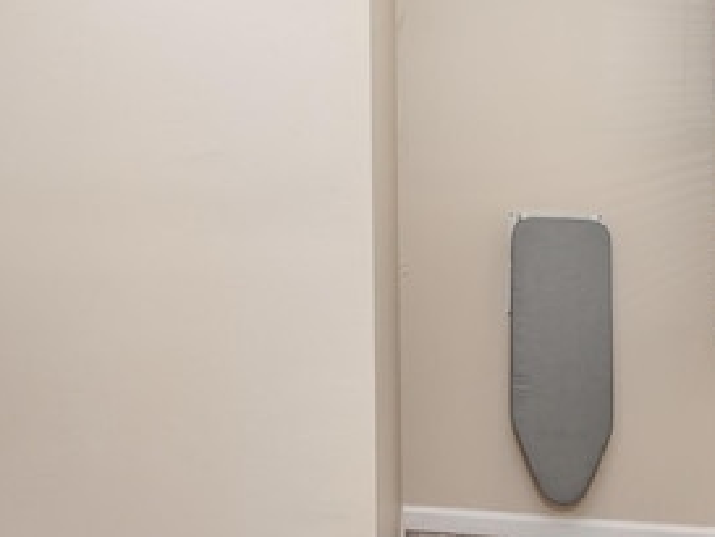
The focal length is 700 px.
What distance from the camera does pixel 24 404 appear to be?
1230mm

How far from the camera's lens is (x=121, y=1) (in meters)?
1.11

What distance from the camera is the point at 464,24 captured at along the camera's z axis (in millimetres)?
2539

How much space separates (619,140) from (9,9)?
2090mm

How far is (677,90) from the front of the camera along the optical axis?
2.54 meters

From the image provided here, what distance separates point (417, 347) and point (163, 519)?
1561 millimetres

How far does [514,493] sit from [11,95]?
2.25 m

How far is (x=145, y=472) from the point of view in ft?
4.04

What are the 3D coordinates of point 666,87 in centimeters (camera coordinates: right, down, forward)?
(103, -64, 254)

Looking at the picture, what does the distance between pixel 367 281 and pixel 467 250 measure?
154 centimetres

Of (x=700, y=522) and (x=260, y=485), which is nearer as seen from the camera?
(x=260, y=485)

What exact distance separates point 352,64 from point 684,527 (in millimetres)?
2312

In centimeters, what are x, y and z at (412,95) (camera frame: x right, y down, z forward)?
(19, -65, 259)

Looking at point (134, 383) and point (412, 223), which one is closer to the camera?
point (134, 383)

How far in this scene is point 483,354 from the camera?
8.85 ft

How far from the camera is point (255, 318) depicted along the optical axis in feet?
3.88

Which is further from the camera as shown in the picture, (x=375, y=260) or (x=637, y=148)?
(x=637, y=148)

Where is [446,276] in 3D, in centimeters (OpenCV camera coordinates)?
(30, 1, 267)

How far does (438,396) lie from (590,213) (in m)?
0.85

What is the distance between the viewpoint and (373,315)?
1189 mm

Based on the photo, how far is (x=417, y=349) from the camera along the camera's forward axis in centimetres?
270
